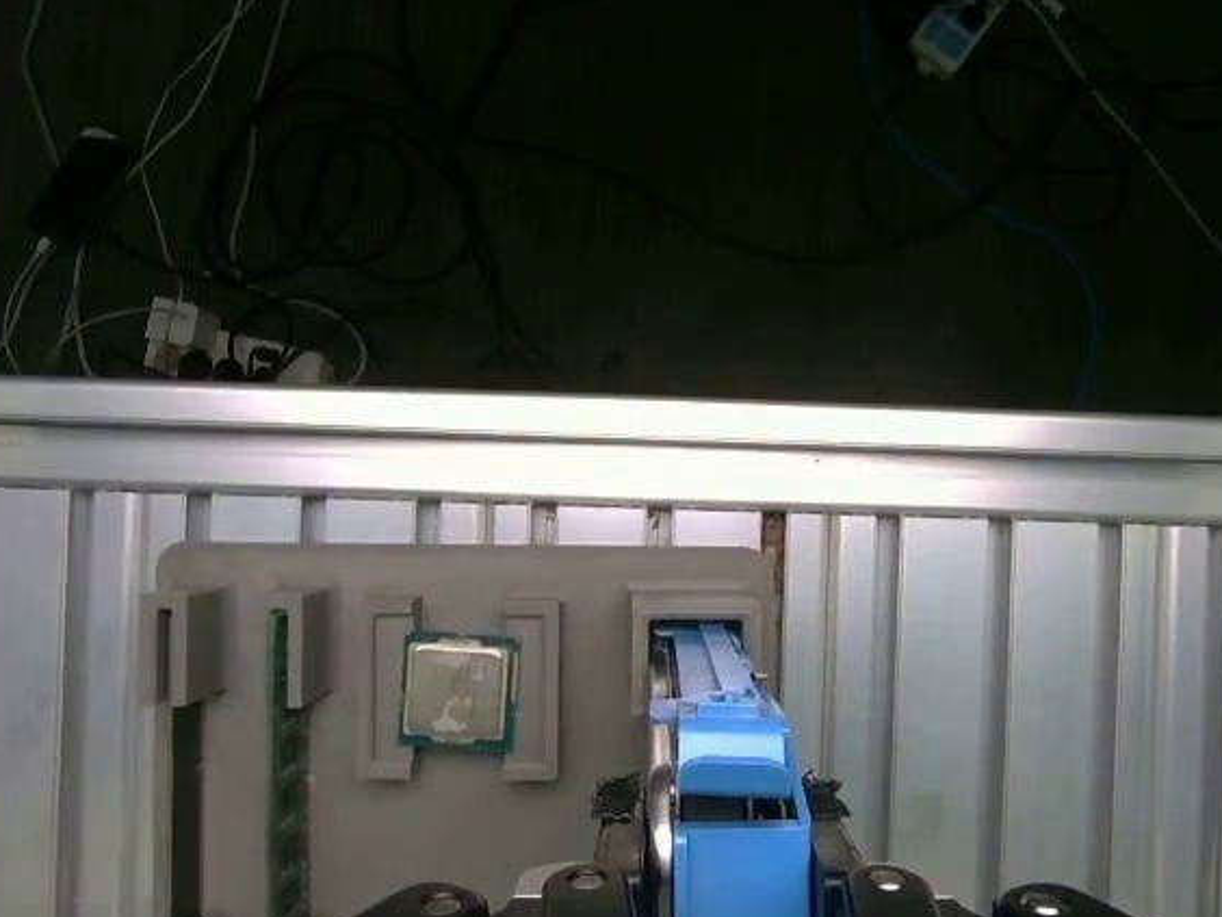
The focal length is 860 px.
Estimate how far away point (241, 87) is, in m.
1.11
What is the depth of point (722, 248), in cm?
110.9
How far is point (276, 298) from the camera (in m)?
1.10
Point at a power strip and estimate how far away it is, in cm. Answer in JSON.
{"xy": [178, 326], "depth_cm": 104.6}
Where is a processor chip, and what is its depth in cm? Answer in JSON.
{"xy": [458, 675], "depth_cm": 27.3}
